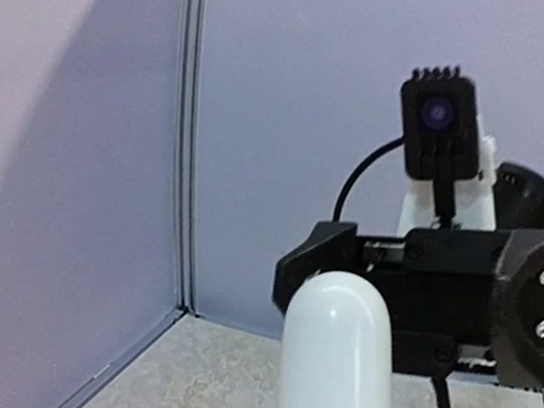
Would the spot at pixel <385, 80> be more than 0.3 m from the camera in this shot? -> Yes
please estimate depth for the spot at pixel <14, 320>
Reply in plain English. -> Close to 0.56 m.
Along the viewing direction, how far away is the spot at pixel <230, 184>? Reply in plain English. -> I'd say 0.90 m.
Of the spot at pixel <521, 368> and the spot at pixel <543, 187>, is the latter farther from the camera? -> Yes
